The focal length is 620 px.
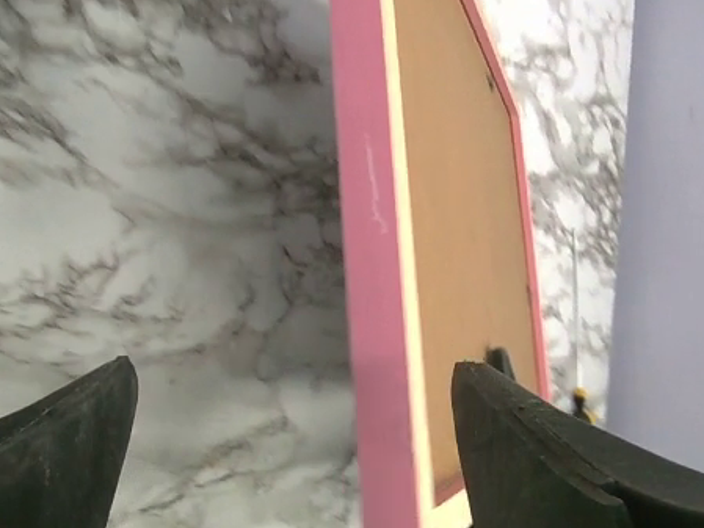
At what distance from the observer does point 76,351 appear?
351 mm

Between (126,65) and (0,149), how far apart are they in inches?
3.65

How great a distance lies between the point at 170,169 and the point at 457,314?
0.211m

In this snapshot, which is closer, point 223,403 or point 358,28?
point 358,28

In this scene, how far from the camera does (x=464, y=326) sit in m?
0.313

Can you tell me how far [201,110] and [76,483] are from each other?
1.104 ft

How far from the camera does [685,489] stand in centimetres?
7.2

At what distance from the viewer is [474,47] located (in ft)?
1.555

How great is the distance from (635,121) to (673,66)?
0.265ft

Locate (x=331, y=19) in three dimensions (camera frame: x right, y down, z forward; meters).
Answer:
(-0.008, -0.089, 0.230)

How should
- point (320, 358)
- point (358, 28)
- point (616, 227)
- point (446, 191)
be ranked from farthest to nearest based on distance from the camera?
1. point (616, 227)
2. point (320, 358)
3. point (446, 191)
4. point (358, 28)

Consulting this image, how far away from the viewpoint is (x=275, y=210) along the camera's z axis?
1.482 ft

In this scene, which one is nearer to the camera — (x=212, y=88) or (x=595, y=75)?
(x=212, y=88)

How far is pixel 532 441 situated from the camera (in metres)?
0.095

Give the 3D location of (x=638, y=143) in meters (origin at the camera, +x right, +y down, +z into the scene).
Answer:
(0.400, -0.167, 0.883)

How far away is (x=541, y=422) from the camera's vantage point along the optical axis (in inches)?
3.99

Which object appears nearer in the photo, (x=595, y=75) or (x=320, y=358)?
(x=320, y=358)

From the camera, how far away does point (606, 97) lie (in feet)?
2.716

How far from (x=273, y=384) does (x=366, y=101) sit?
0.933ft

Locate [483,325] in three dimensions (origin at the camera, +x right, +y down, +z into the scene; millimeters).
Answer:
(76, 36, 359)

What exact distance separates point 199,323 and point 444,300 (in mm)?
198

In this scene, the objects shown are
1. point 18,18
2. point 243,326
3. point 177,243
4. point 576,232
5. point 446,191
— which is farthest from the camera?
point 576,232

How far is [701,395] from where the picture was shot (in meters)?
0.802
